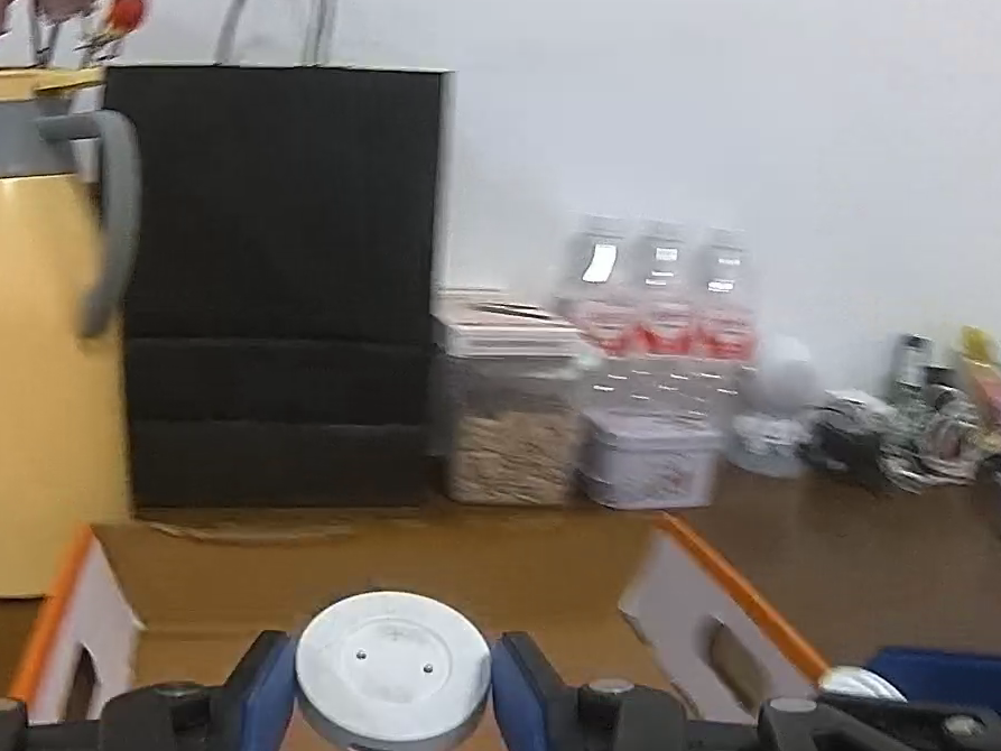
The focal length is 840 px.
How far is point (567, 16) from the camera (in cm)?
65.5
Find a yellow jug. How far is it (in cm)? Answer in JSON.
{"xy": [9, 360], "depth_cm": 43.3}
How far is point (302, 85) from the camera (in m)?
0.55
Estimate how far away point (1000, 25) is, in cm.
69.9
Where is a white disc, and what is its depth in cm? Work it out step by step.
Pixel: (391, 673)
Opposite edges: (296, 675), (490, 675)
Size in the image = 490 − 296 = 194 px
Physical size ≈ 3.1 cm
Distance from the camera = focal length × physical size / size in the image = 840 × 3.1 / 194 = 13.4 cm
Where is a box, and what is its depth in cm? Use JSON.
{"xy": [670, 582], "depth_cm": 45.4}
